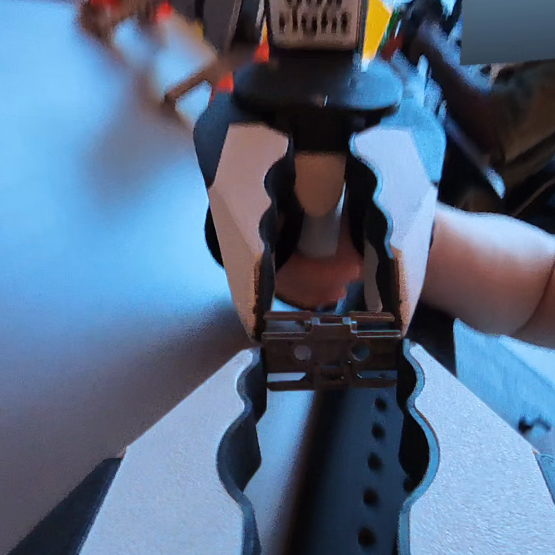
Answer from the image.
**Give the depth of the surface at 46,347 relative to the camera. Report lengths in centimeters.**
20.5

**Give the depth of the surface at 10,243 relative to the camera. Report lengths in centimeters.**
23.5

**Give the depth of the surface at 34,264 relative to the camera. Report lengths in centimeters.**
23.4

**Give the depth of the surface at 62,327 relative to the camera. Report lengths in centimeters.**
21.6

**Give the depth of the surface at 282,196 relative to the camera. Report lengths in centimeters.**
21.2

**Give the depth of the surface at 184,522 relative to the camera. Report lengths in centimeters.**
7.5

